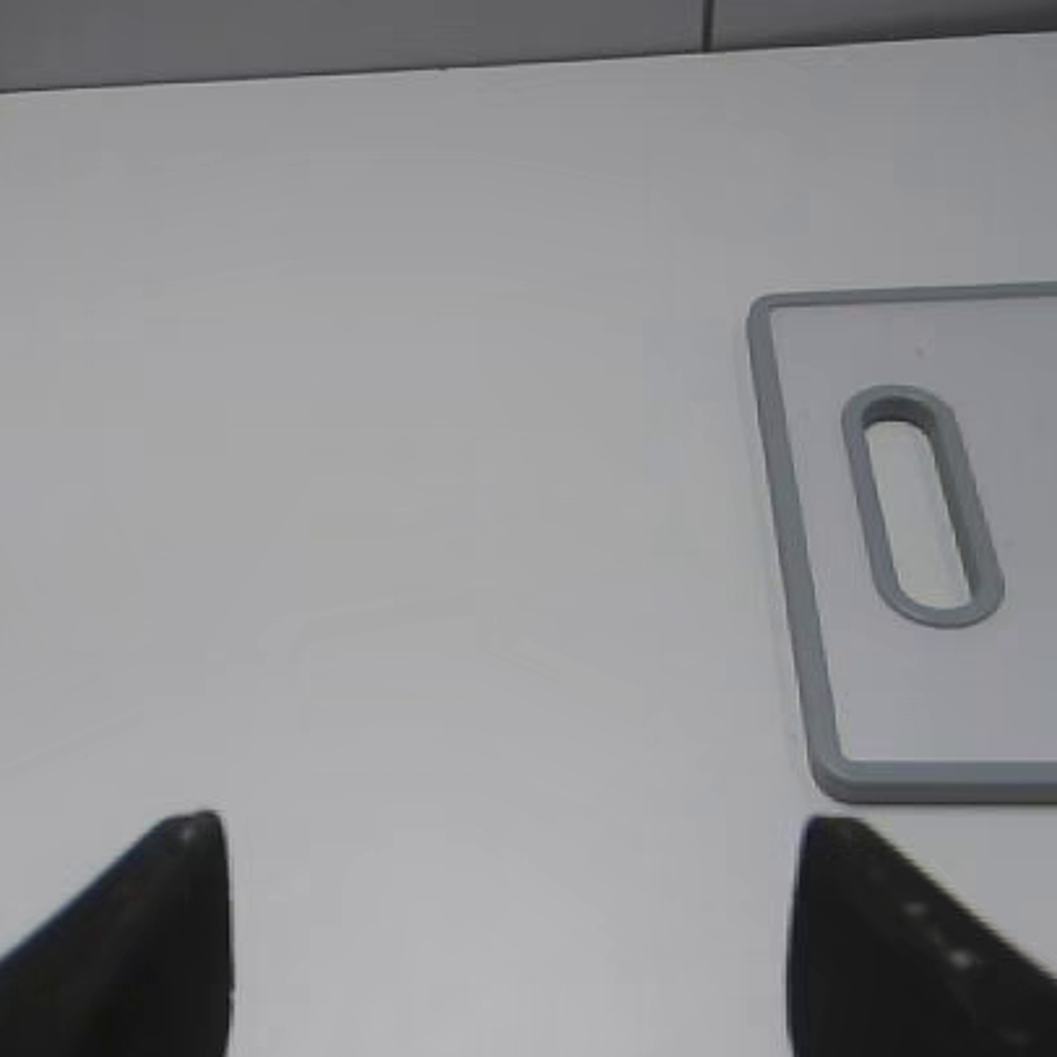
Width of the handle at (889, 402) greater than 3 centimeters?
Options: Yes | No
Yes
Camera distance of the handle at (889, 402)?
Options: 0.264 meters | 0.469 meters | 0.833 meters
0.469 meters
